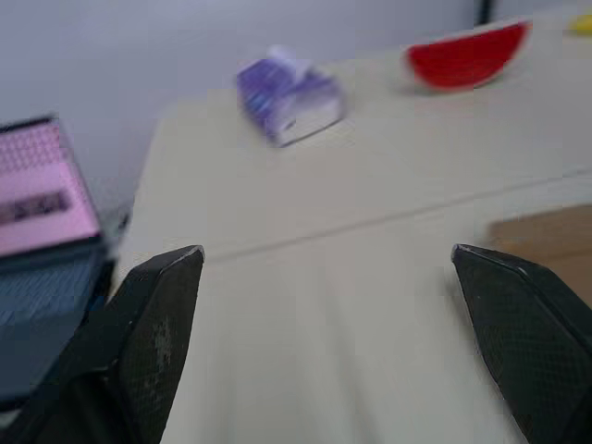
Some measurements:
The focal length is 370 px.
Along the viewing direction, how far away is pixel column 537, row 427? 2.7 in
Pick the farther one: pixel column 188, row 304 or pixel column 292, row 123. pixel column 292, row 123
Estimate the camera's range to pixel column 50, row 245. 24.3 in
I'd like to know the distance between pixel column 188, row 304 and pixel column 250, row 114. 15.9 in
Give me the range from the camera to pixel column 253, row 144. 19.1 in
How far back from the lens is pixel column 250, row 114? 18.0 in
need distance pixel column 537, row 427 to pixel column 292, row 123 16.5 in
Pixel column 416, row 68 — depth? 17.5 in
